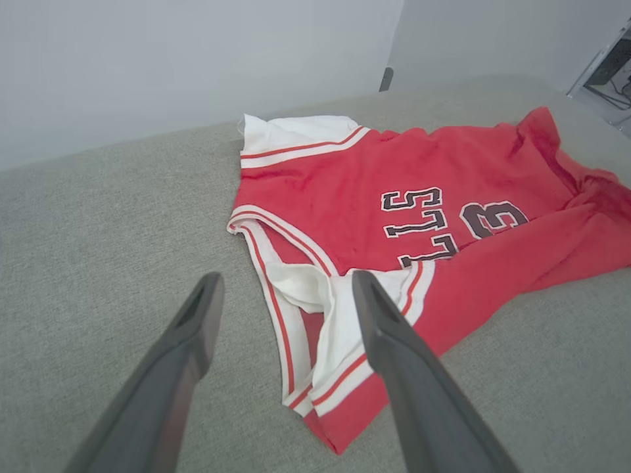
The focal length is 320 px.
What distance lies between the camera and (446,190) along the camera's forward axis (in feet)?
1.098

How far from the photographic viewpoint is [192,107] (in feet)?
1.754

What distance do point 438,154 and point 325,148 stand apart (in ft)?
0.414

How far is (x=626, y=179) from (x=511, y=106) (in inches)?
7.12

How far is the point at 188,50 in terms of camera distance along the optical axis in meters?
0.464

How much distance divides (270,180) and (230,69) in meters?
0.330

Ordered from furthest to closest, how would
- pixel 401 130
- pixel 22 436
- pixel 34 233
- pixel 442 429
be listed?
1. pixel 401 130
2. pixel 34 233
3. pixel 22 436
4. pixel 442 429

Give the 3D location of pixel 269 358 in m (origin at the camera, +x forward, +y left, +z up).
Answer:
(0.229, 0.033, -0.087)

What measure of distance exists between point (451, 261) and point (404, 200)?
83 mm

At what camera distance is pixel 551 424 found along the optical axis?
0.791 ft

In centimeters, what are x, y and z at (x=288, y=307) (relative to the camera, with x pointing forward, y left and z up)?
(24.7, 2.1, -5.5)

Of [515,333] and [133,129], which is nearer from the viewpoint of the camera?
[515,333]

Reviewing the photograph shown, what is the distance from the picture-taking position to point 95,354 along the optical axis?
0.211 metres

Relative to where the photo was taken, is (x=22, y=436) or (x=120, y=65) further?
(x=120, y=65)

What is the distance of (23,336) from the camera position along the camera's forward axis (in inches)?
8.26

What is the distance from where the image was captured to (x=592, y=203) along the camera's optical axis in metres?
0.345

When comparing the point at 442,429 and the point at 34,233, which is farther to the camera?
the point at 34,233

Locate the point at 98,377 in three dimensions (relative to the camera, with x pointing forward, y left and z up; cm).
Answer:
(20.3, 14.4, -9.4)

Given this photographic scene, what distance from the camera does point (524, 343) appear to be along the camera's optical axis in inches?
10.47

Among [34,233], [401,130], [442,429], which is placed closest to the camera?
[442,429]

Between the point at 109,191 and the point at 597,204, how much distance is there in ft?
1.634

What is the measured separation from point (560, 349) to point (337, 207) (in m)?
0.216

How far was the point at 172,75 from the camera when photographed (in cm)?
47.6
